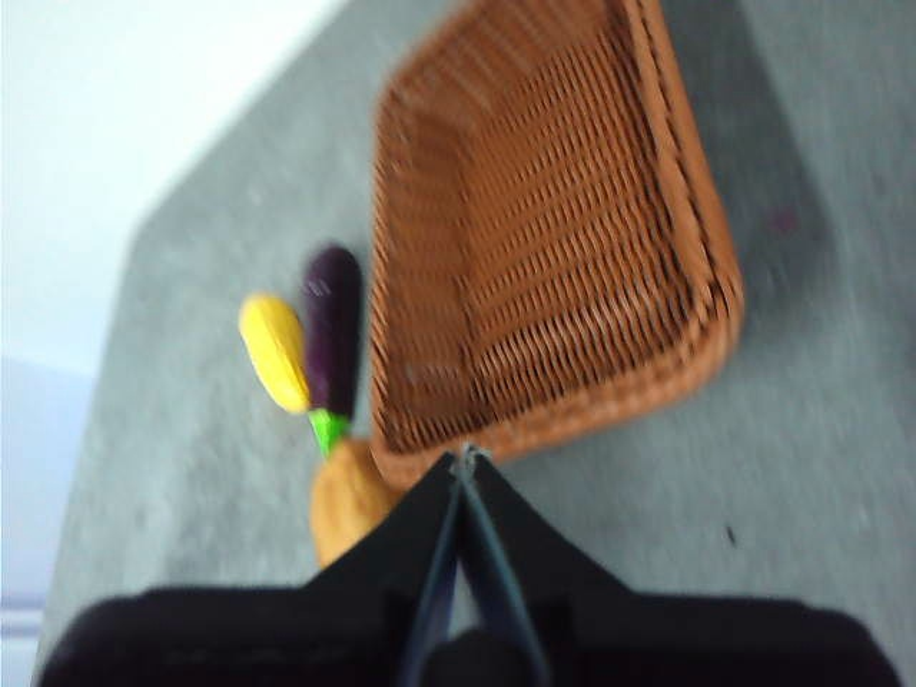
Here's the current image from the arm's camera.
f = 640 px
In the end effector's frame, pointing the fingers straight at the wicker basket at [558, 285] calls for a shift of 1.9 inches right and 0.9 inches down.
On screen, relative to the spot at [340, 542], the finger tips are higher.
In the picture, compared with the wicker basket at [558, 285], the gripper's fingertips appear lower.
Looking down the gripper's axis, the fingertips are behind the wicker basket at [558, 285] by 8.2 inches.
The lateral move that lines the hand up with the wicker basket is 1.9 inches right.
